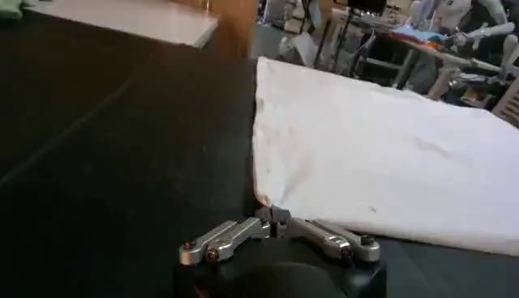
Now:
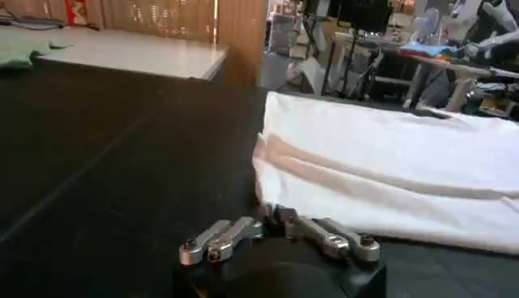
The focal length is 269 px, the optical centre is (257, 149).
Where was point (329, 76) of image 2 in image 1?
[321, 54]
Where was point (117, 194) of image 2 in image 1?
[113, 142]
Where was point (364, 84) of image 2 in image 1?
[354, 65]
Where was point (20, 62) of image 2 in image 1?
[8, 13]
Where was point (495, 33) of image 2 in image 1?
[485, 24]
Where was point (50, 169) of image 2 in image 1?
[51, 117]
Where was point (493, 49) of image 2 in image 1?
[481, 41]
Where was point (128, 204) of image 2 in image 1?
[123, 151]
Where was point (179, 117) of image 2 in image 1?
[169, 81]
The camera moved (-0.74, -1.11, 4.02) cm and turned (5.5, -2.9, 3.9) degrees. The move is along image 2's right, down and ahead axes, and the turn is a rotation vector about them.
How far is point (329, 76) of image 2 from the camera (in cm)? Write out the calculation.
Same point in image 1: (321, 54)
Lens distortion: small
With the camera's turn undone = (321, 54) rotated by (-5.5, 2.9, -3.9) degrees = (328, 77)
Disparity in x = 328 - 329 = -1 px, too small to triangulate
Depth ~ 356.1 cm
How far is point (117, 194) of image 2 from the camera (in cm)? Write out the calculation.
Same point in image 1: (113, 142)
Lens distortion: small
With the camera's turn undone = (113, 142) rotated by (-5.5, 2.9, -3.9) degrees = (130, 177)
Disparity in y = 177 - 194 = -17 px
Pixels from centre = 177 - 149 = 28 px
Depth = (focal length * move down - pixels from centre * move ahead) / disparity = (269 * (-1.11) - 28 * 4.02) / (-17) = (-298.59 - 112.56) / (-17) = -411.15 / (-17) = 24.2 cm
